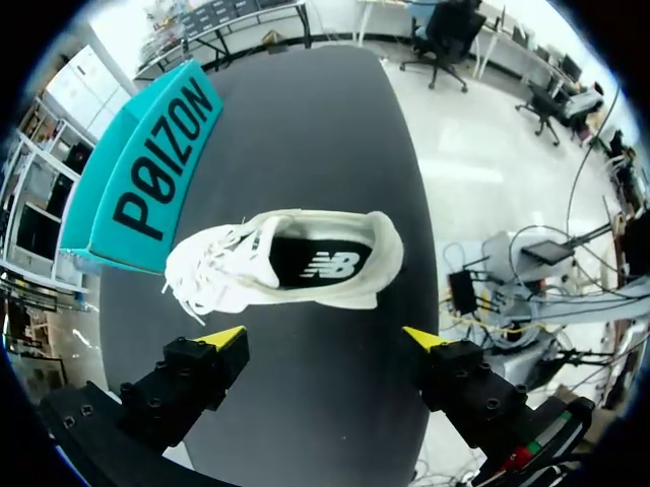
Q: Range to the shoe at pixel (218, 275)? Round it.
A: around 7 inches
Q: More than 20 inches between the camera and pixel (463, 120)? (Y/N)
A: Y
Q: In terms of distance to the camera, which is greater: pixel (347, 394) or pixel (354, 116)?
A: pixel (354, 116)
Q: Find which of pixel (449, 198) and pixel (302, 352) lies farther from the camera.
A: pixel (449, 198)
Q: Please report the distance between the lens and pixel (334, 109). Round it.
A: around 13 inches
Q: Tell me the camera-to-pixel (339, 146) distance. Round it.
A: around 12 inches
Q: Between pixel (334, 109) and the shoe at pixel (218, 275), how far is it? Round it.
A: around 13 inches
